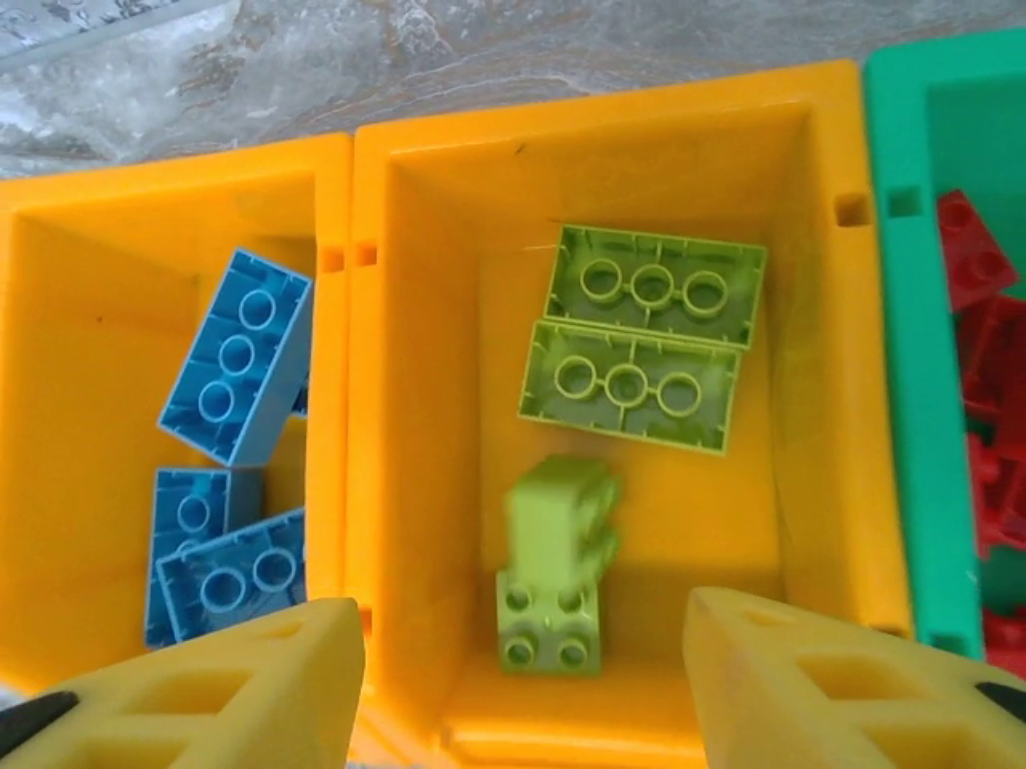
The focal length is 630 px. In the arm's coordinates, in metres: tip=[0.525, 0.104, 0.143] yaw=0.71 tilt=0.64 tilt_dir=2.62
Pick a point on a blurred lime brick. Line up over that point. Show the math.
Blurred lime brick: at (561, 511)
Spot straight below the gripper: (598, 554)
Offset right in the image: about -0.007 m
Offset up in the image: about 0.013 m
Image right, in the arm's axes = (cos(yaw), sin(yaw)) = (cos(0.71), sin(0.71)) = (0.758, 0.652)
Image up, in the arm's axes = (-sin(yaw), cos(yaw)) = (-0.652, 0.758)
Move = offset right * image right + offset up * image up = -0.007 * (0.758, 0.652) + 0.013 * (-0.652, 0.758) = (-0.014, 0.005) m
Goal = tip + move = (0.525, 0.104) + (-0.014, 0.005) = (0.511, 0.109) m
Distance to move = sqrt((-0.014)^2 + 0.005^2) = 0.015 m
Lined up already (within 0.02 m)? 0.015 < 0.02, so yes
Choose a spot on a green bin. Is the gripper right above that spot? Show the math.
Green bin: at (916, 319)
Spot straight below the gripper: (598, 554)
Offset right in the image: about 0.072 m
Offset up in the image: about 0.052 m
Image right, in the arm's axes = (cos(yaw), sin(yaw)) = (cos(0.71), sin(0.71)) = (0.758, 0.652)
Image up, in the arm's axes = (-sin(yaw), cos(yaw)) = (-0.652, 0.758)
Move = offset right * image right + offset up * image up = 0.072 * (0.758, 0.652) + 0.052 * (-0.652, 0.758) = (0.021, 0.086) m
Goal = tip + move = (0.525, 0.104) + (0.021, 0.086) = (0.546, 0.190) m
Distance to move = sqrt(0.021^2 + 0.086^2) = 0.089 m
Lined up (within 0.02 m)? 0.089 >= 0.02, so no
